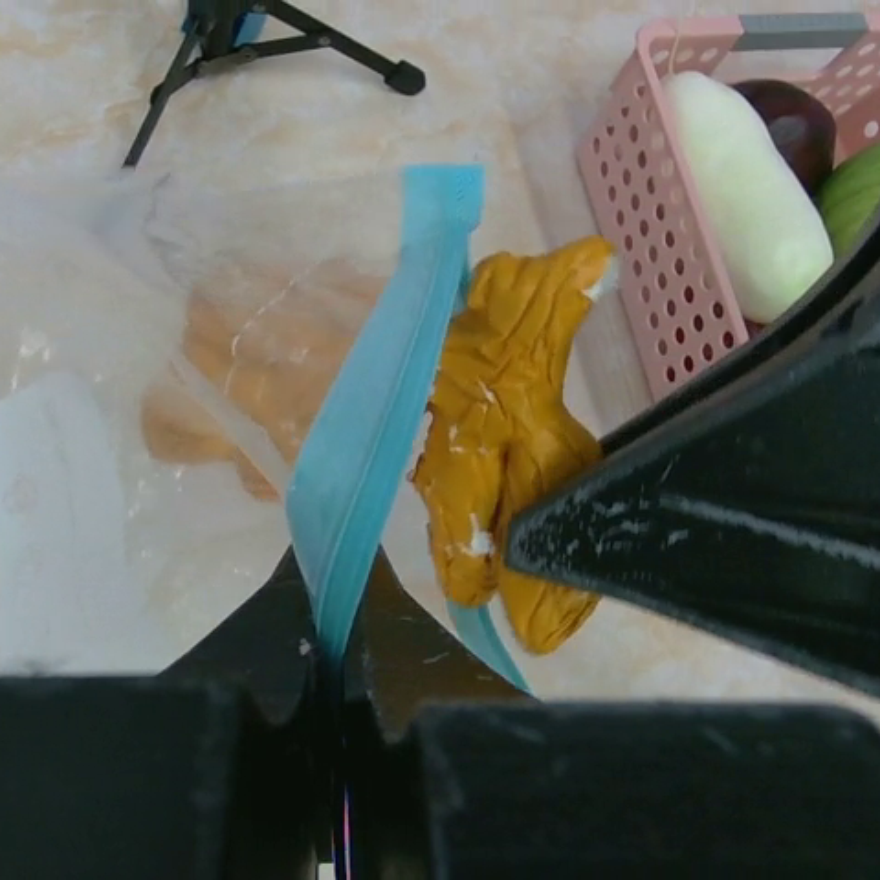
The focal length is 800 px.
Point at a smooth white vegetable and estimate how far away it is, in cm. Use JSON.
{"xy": [759, 211], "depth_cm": 36.4}
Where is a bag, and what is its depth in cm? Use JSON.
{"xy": [35, 385], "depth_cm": 32.2}
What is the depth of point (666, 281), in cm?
39.2
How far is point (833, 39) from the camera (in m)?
0.41
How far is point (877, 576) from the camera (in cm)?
13.4
